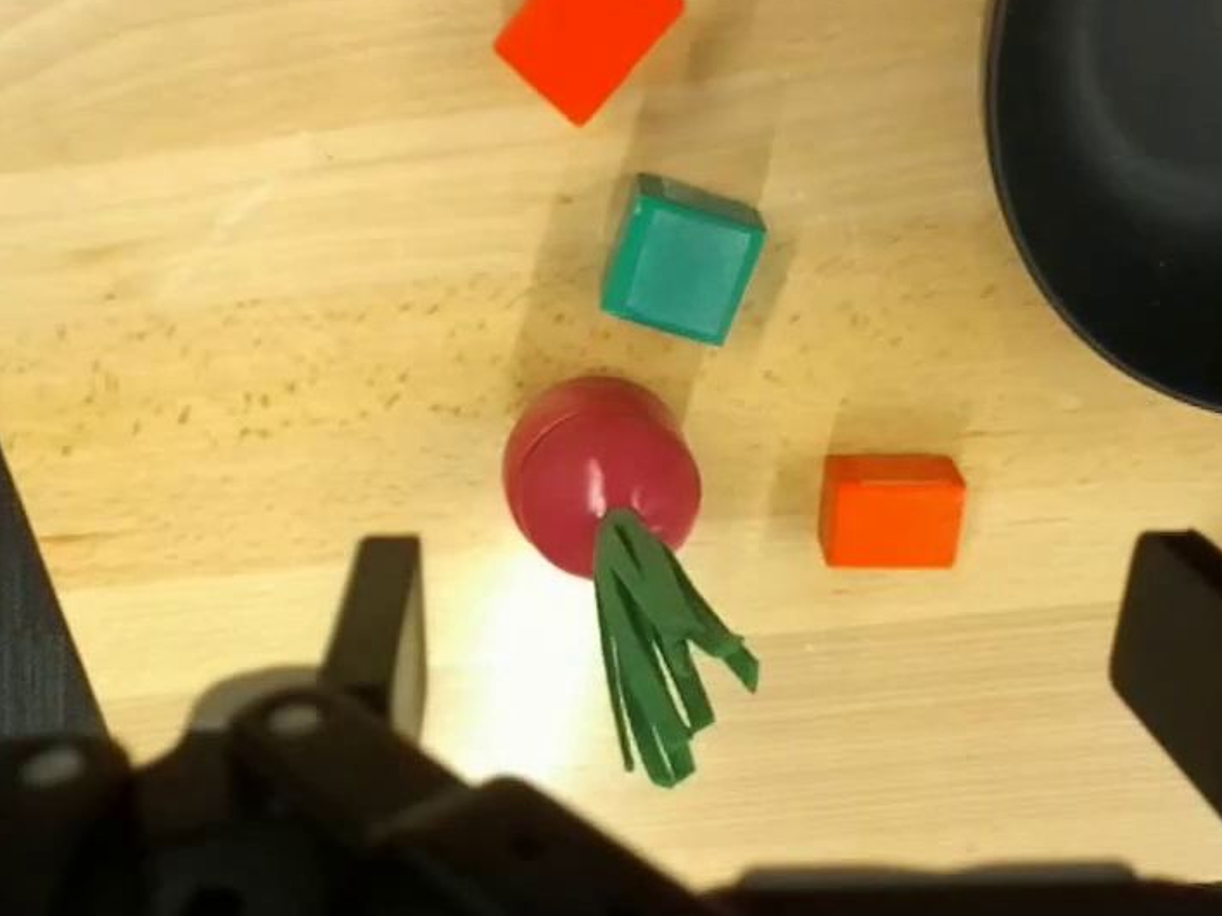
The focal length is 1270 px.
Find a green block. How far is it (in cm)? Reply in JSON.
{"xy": [692, 232], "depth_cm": 31.4}
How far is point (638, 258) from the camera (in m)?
0.318
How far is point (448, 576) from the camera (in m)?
0.394
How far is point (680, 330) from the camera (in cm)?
32.7
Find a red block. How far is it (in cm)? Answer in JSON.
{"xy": [600, 12], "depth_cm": 27.9}
